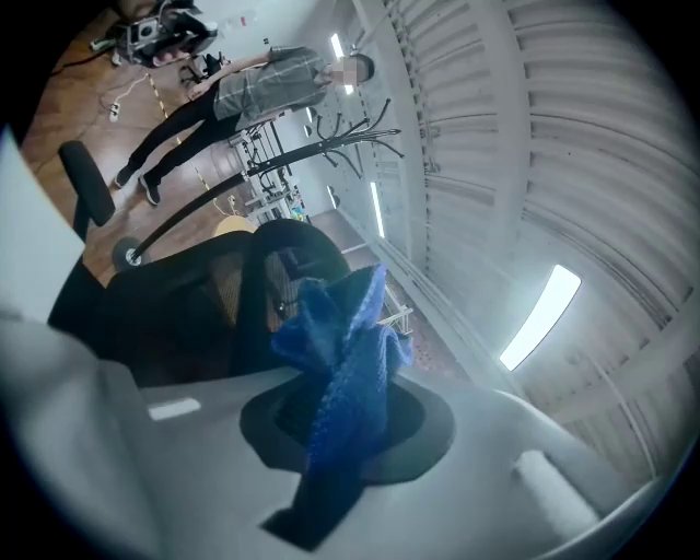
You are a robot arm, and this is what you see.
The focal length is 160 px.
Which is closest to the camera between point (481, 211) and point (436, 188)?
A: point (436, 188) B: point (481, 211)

B

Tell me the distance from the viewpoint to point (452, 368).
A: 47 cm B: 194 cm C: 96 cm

B

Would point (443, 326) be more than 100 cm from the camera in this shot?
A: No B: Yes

B

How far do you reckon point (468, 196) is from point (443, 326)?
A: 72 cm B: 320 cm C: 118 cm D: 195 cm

D

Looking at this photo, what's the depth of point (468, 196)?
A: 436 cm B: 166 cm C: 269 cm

B

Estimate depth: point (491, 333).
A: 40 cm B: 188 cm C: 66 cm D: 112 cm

B

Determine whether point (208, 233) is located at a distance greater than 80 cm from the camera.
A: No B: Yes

B

